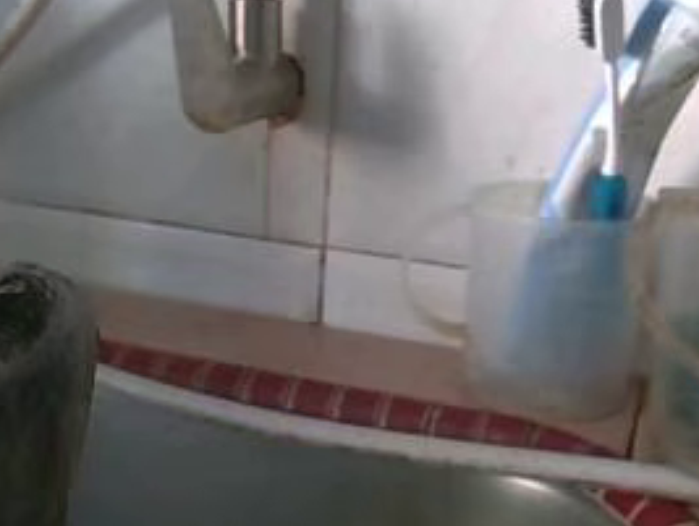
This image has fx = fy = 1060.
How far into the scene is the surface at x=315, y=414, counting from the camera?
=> 407 mm
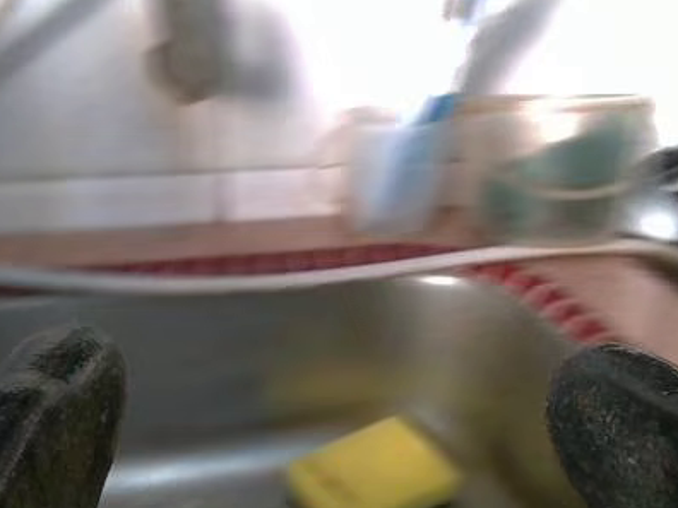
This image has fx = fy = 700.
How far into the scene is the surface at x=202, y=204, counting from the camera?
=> 487 mm
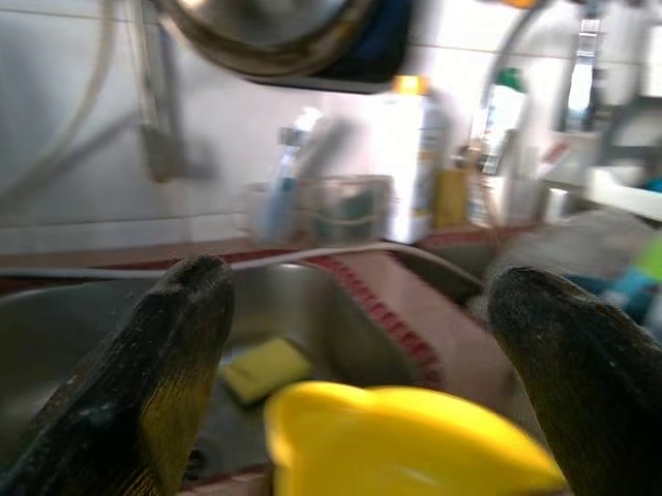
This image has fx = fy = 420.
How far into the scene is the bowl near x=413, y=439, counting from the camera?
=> 212 mm
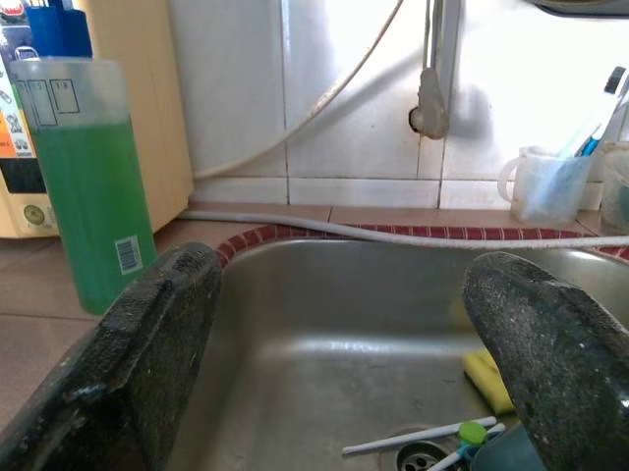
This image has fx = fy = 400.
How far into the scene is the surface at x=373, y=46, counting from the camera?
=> 388 mm
